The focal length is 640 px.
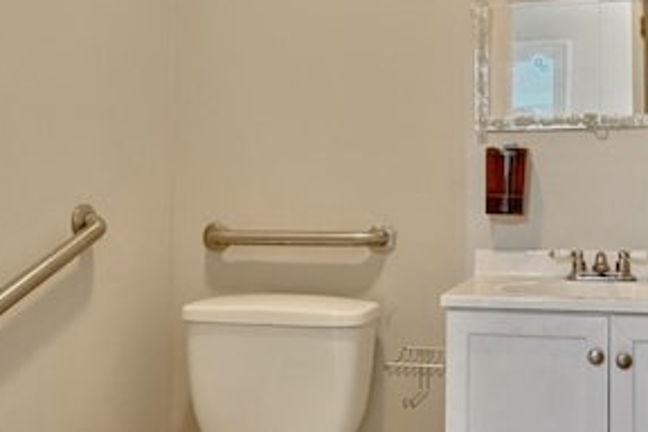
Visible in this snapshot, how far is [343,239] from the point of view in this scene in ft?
5.75

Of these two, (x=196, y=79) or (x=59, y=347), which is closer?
(x=59, y=347)

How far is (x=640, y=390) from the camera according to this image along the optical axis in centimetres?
116

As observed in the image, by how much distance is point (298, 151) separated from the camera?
73.6 inches

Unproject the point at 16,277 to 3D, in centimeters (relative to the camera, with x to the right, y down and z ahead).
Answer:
(-61, 13, 148)

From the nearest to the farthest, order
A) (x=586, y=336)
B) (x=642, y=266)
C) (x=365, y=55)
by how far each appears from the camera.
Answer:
(x=586, y=336), (x=642, y=266), (x=365, y=55)

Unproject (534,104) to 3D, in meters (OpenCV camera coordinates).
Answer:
(0.57, -0.30, 1.64)

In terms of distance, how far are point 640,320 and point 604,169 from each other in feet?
1.79

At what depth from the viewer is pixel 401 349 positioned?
1736mm

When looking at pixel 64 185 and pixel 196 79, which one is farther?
pixel 196 79

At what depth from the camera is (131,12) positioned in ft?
6.08

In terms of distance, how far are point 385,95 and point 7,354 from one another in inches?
41.8

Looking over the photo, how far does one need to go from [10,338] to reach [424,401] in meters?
0.97

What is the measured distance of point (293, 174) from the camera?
188 centimetres

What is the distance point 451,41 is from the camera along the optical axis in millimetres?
1712

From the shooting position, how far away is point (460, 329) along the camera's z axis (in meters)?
1.29

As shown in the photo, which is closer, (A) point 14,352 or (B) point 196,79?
(A) point 14,352

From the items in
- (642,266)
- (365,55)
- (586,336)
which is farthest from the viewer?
(365,55)

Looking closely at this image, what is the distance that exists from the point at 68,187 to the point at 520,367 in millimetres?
1124

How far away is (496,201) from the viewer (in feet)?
5.27

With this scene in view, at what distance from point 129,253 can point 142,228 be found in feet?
0.28

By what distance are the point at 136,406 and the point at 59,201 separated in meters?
0.60

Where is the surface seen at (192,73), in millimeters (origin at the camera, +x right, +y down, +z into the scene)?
(-365, -421, 1995)
